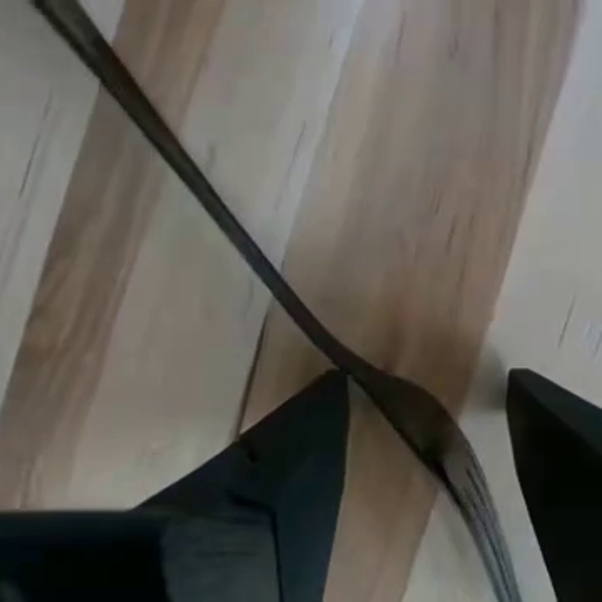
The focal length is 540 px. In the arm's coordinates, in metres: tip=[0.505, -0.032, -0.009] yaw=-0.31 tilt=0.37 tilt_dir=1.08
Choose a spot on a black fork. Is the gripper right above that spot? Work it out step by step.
Black fork: at (214, 218)
Going straight down, the gripper lands at: (429, 393)
Error right in the picture ≈ -0.041 m
Error up in the picture ≈ 0.034 m
Picture right, in the arm's axes = (cos(yaw), sin(yaw)) = (cos(-0.31), sin(-0.31)) = (0.952, -0.305)
Picture up, in the arm's axes = (-sin(yaw), cos(yaw)) = (0.305, 0.952)
Move = error right * picture right + error up * picture up = -0.041 * (0.952, -0.305) + 0.034 * (0.305, 0.952) = (-0.029, 0.045) m
Goal = tip + move = (0.505, -0.032) + (-0.029, 0.045) = (0.476, 0.013) m
Distance to move = sqrt((-0.029)^2 + 0.045^2) = 0.054 m
Lined up (within 0.02 m)? 0.054 >= 0.02, so no
